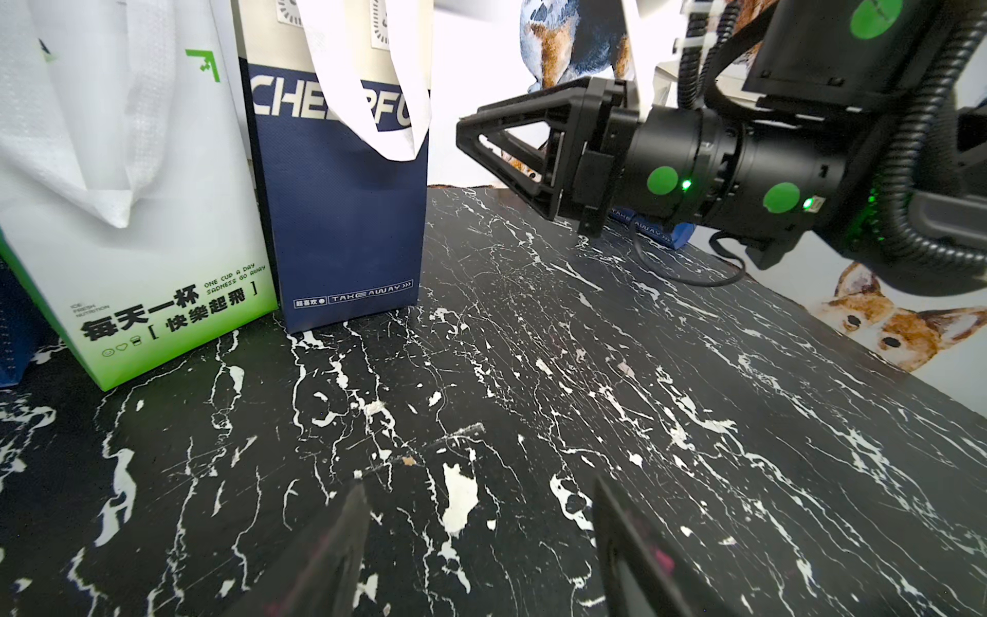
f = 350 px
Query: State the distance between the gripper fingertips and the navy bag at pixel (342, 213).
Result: 21.9 centimeters
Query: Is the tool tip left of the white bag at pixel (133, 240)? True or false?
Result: false
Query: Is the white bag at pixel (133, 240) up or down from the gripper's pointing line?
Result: up
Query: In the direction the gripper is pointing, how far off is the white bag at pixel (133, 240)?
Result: 13.3 centimeters
